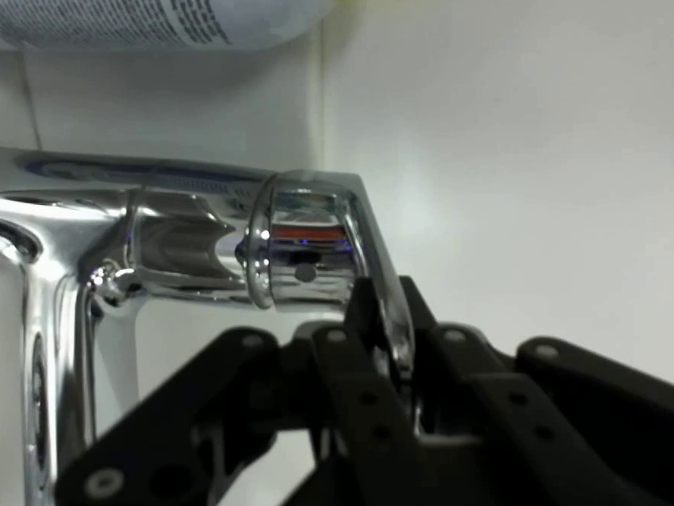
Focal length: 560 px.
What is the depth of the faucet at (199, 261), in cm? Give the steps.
True size ~ 13.9 cm
Opposite edges: (23, 327), (367, 199)
Size in pixels = sqrt((367 - 23)**2 + (327 - 199)**2) = 367 px
Distance from the camera = focal length * true size / size in pixels = 560 * 13.9 / 367 = 21.2 cm
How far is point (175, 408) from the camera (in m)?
0.101
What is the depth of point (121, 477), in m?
0.085
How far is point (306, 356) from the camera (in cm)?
12.1
